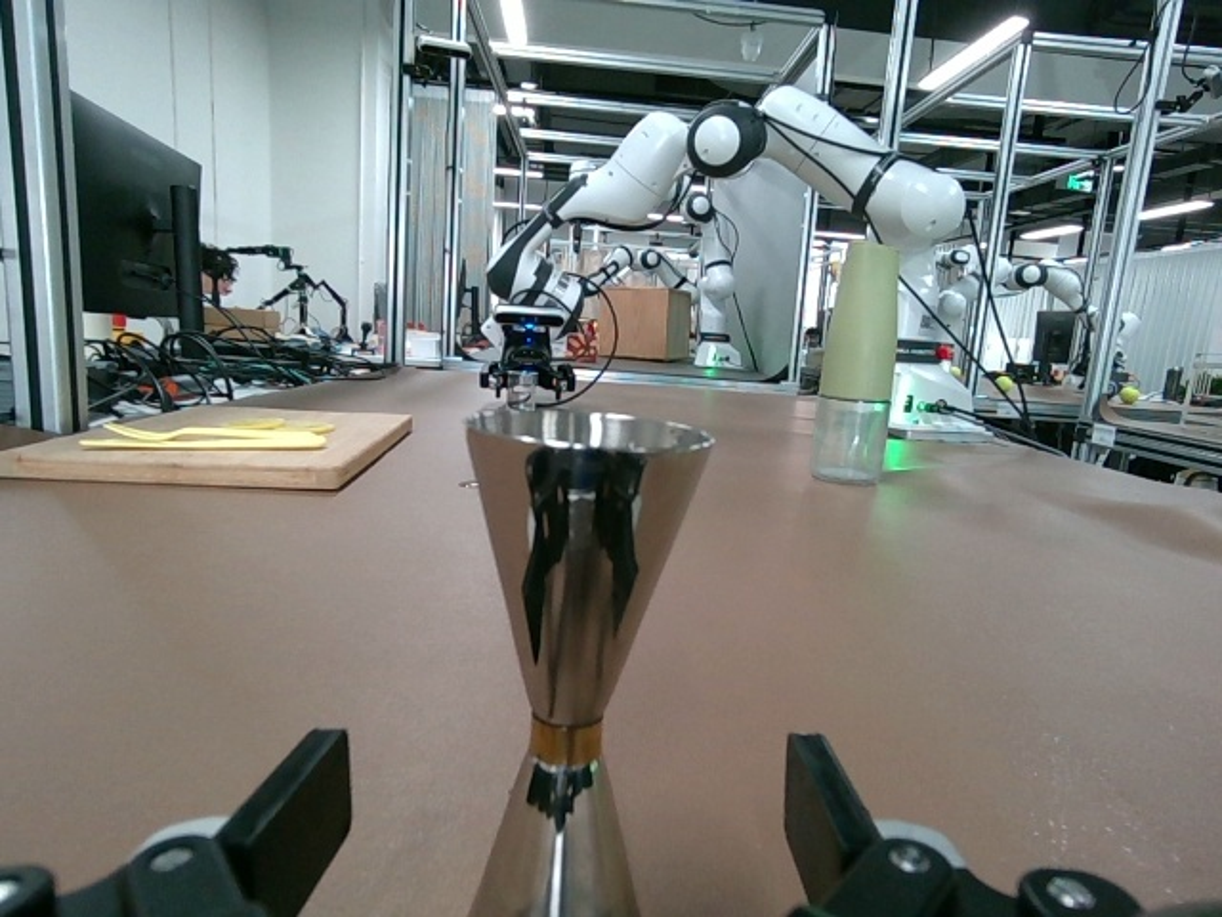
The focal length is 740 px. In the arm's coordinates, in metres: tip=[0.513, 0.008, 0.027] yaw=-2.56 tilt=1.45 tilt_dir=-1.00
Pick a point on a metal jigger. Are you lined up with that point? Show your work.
Metal jigger: at (583, 491)
Going straight down, the gripper lands at: (570, 746)
Error right in the image ≈ 0.002 m
Error up in the image ≈ -0.032 m, ignoring height (the point only appears above the landing spot because of the viewpoint)
Image right, in the arm's axes = (cos(yaw), sin(yaw)) = (cos(-2.56), sin(-2.56)) = (-0.836, -0.549)
Image up, in the arm's axes = (-sin(yaw), cos(yaw)) = (0.549, -0.836)
Move = error right × image right + error up × image up = 0.002 × (-0.836, -0.549) + (-0.032) × (0.549, -0.836) = (-0.019, 0.026) m
Target = tip + move = (0.513, 0.008) + (-0.019, 0.026) = (0.494, 0.034) m
Distance to move = √((-0.019)² + 0.026²) = 0.032 m
Lined up (within 0.02 m)? 0.032 ≥ 0.02, so no
